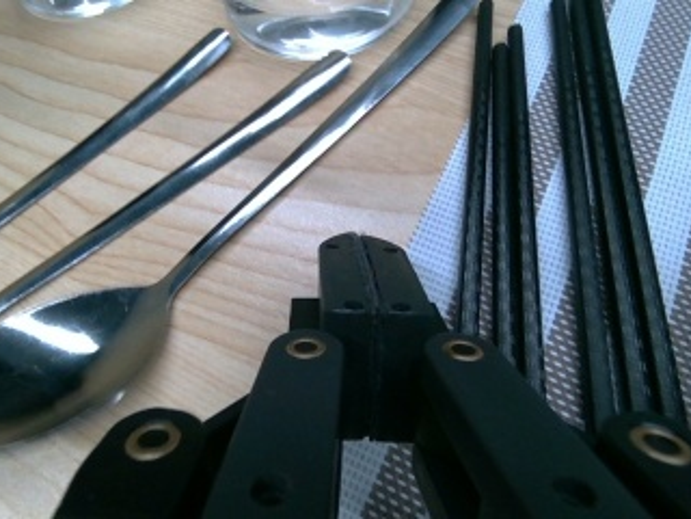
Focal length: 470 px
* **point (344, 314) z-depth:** 7.7 cm
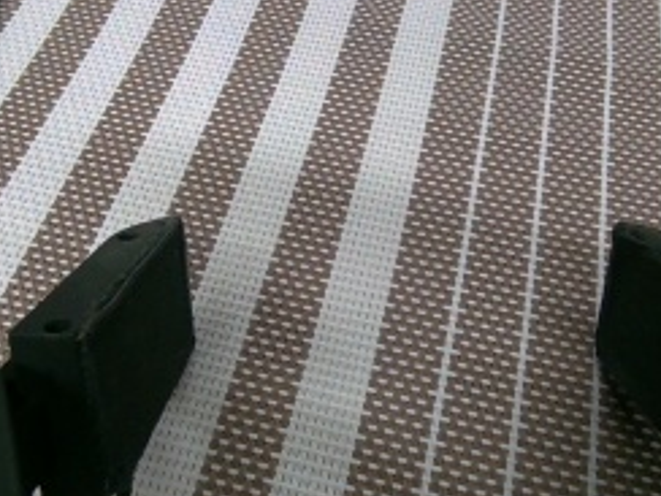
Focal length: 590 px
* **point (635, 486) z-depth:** 9.2 cm
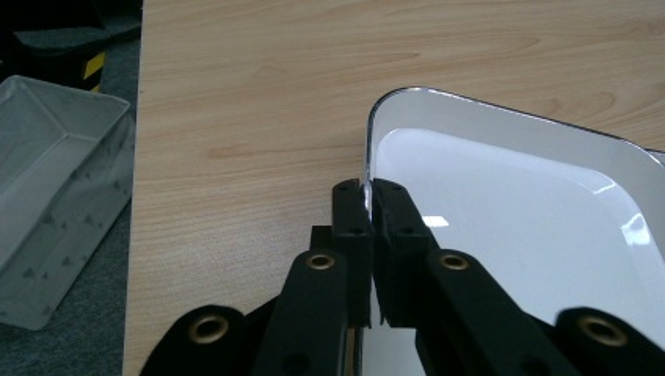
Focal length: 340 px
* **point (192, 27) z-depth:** 23.2 cm
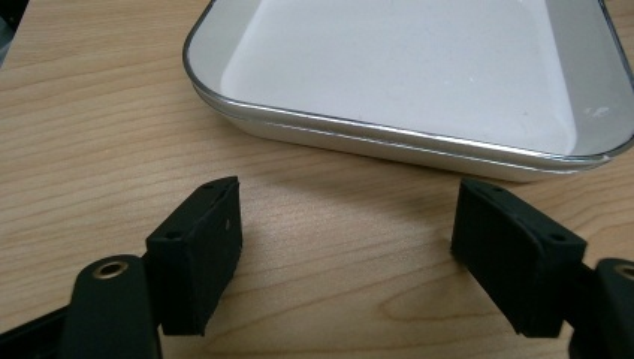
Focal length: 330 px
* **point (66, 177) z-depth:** 11.7 cm
